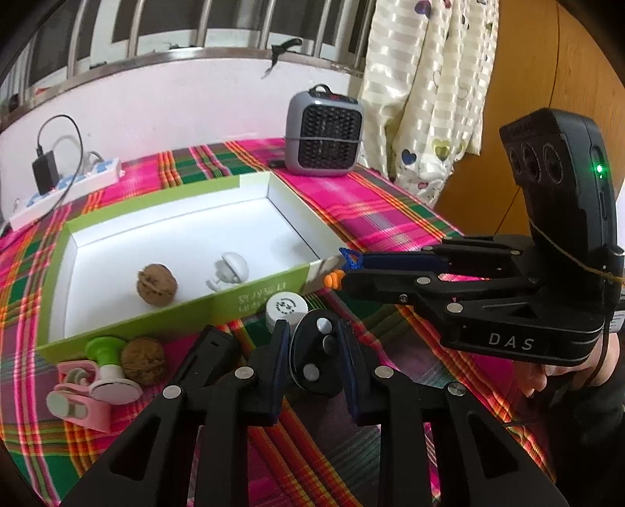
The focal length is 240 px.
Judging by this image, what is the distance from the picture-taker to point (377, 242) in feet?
0.826

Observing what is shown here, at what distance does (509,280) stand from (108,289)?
10.67 inches

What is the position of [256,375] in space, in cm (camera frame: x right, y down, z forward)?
(-1.9, 3.8, 7.5)

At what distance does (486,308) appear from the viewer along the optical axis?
0.254 feet

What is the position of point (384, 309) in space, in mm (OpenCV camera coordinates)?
(58, 35, 185)

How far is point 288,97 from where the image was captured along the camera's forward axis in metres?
0.458

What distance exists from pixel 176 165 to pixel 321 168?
243mm

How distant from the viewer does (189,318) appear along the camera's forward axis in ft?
0.417

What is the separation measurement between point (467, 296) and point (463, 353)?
10.6 cm

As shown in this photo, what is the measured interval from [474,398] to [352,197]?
0.986ft

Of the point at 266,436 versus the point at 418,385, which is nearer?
the point at 418,385

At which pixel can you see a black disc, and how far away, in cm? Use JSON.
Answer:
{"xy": [317, 358], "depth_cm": 11.4}

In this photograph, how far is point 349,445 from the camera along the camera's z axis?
0.107m

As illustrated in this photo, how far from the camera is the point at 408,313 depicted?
0.611ft

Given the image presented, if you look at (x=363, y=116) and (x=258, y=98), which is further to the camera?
(x=258, y=98)

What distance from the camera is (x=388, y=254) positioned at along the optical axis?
0.149m

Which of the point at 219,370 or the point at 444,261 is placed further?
the point at 444,261

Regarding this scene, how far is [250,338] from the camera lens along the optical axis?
0.149 m
